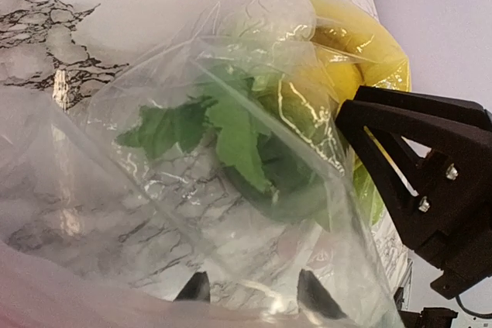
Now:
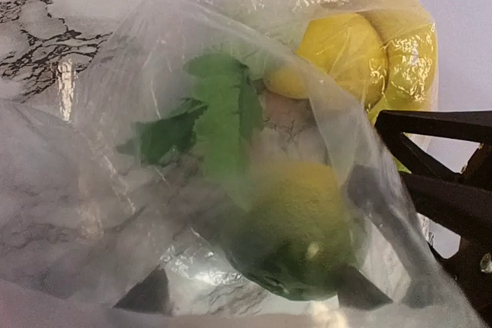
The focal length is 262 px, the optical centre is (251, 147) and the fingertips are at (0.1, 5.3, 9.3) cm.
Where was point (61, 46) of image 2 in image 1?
[83, 72]
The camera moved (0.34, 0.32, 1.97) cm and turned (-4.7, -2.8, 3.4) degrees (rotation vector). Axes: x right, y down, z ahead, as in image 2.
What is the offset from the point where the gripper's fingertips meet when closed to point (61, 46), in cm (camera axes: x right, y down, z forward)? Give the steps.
In image 1: (83, 72)
Lens distortion: too large to triangulate
Depth ≈ 8.8 cm
Right of the camera ≈ -8.2 cm
Down from the camera ≈ -4.4 cm
From the fingertips = (right, down, depth) - fingertips = (-8.2, -4.4, 8.8) - (0.1, 5.3, 9.3) = (-8.3, -9.7, -0.5) cm
If I closed now, would that point be between the fingertips? no
